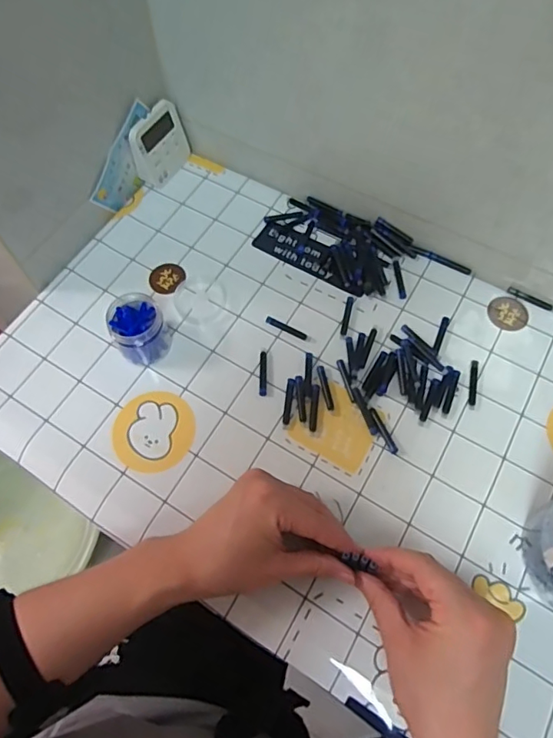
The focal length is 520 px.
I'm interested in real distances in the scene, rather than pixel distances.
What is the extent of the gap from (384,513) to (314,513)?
9.5 centimetres

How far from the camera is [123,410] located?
19.86 inches

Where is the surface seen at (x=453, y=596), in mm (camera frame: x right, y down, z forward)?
(118, 150, 363)

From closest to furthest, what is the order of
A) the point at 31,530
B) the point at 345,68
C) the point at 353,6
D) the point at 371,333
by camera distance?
the point at 353,6, the point at 345,68, the point at 371,333, the point at 31,530

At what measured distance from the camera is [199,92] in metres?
0.577

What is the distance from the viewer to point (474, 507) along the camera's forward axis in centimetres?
47.6

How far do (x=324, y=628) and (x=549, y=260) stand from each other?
40.8 centimetres

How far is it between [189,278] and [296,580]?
12.67 inches

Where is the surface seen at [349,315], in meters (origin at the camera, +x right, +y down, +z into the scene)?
(0.077, -0.058, 0.552)

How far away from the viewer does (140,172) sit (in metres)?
0.618

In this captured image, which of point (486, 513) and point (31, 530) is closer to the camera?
point (486, 513)

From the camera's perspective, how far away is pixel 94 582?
37.3 centimetres

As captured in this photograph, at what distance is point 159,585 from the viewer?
0.371 meters

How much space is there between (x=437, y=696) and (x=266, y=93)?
21.36 inches

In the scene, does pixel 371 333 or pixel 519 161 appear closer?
pixel 519 161

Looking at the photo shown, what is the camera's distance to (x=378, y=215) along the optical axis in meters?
0.581

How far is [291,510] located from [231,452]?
4.59 inches

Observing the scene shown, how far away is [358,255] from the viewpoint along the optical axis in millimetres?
578

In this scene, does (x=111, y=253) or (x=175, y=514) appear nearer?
(x=175, y=514)

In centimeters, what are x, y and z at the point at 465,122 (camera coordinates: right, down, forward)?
(16.2, -21.2, 44.0)

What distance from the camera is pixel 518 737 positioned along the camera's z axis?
0.415 meters

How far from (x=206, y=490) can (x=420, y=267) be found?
332 mm

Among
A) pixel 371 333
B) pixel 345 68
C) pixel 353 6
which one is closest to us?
pixel 353 6
